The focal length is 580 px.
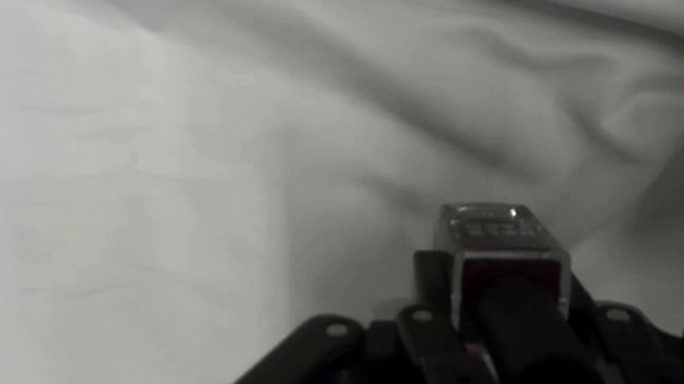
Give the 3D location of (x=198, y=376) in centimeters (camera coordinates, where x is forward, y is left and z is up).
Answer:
(22.4, 5.5, -7.1)

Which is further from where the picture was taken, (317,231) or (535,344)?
(317,231)

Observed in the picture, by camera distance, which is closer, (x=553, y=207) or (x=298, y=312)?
(x=553, y=207)

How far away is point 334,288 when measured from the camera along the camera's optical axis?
205mm

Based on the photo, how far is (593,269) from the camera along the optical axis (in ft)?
0.599

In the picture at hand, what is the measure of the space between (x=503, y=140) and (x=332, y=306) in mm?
83

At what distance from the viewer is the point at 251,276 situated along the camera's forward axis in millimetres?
211

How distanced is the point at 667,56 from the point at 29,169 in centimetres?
21.8

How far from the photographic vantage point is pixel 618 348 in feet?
0.357

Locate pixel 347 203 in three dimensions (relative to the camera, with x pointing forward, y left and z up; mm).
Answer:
(197, -2, -4)

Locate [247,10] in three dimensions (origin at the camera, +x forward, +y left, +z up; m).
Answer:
(0.189, 0.030, 0.058)

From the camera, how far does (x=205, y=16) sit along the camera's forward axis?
19.3 cm

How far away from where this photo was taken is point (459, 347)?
11.1cm

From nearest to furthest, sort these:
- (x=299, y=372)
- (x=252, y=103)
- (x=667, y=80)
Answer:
(x=299, y=372) < (x=667, y=80) < (x=252, y=103)

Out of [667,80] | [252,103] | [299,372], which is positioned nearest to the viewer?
[299,372]

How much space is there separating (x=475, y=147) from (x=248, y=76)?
7.8cm

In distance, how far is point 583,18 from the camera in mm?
168

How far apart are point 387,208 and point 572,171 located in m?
0.060

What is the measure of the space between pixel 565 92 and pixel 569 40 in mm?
15

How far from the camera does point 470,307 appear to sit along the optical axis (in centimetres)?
13.3

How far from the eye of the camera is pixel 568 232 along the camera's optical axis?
0.182 metres

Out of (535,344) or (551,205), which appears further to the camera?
(551,205)

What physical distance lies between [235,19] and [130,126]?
0.054 metres
